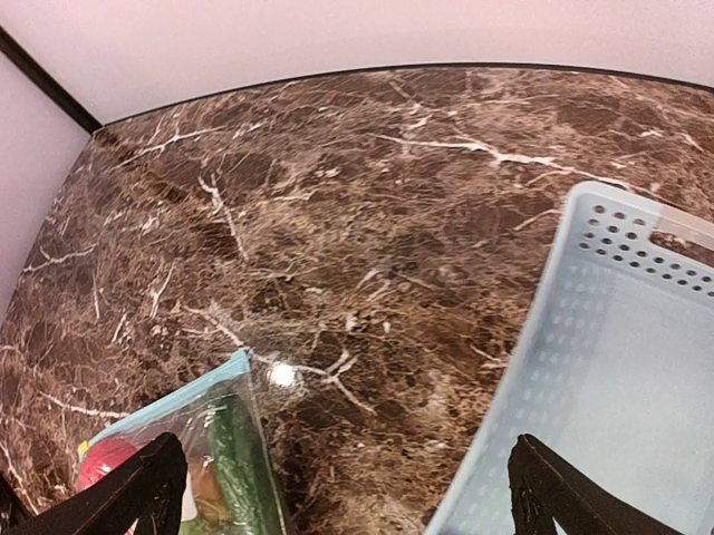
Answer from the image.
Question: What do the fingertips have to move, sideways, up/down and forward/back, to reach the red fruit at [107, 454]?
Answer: left: 7.6 inches, then down: 6.0 inches, then forward: 3.6 inches

